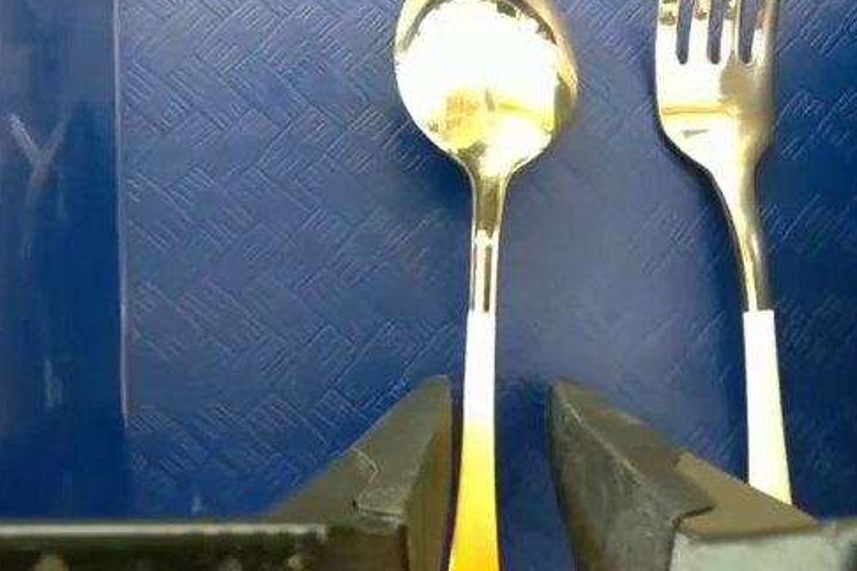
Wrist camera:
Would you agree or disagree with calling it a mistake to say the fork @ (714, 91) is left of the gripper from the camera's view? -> Agree
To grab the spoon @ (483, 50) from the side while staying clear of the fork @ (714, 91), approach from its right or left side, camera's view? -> Left
